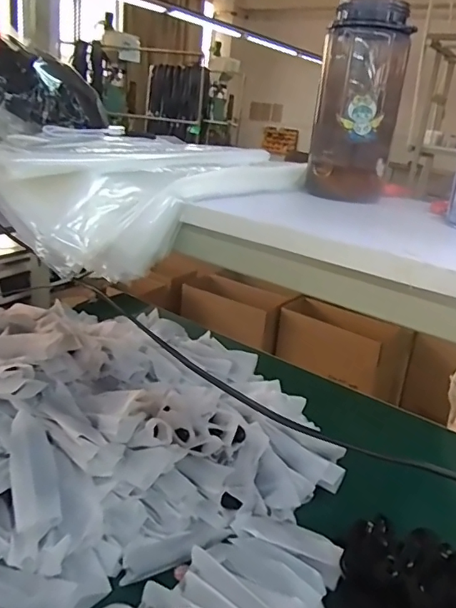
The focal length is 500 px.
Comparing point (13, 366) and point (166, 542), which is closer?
point (166, 542)

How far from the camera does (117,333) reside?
90.0cm

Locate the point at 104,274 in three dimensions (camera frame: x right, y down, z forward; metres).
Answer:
(-0.109, -0.027, 0.445)

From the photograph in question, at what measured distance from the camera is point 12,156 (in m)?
0.440

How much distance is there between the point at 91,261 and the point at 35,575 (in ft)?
1.315

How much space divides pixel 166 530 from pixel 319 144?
52.7cm

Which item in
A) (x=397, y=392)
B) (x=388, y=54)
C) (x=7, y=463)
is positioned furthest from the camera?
(x=397, y=392)

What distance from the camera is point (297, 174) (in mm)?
570

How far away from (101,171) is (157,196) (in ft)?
0.264

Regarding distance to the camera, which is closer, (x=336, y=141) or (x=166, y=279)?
(x=336, y=141)

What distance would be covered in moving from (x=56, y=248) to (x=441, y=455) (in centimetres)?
97.4

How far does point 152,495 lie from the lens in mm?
696

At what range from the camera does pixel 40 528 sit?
0.619m

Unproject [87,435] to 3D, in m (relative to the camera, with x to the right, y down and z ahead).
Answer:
(-0.187, 0.173, 0.693)

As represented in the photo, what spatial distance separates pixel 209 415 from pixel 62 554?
304 mm

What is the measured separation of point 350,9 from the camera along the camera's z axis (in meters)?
0.505

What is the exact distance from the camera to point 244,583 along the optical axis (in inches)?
23.89

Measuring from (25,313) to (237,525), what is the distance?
51.2cm

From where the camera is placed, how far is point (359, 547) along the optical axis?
2.236 ft

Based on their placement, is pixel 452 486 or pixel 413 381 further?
pixel 413 381

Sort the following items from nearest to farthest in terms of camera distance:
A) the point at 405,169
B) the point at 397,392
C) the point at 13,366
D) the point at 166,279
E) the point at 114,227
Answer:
the point at 114,227 → the point at 13,366 → the point at 405,169 → the point at 397,392 → the point at 166,279

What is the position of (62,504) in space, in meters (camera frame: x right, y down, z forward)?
(-0.205, 0.247, 0.650)

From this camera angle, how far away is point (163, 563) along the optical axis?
0.670 m
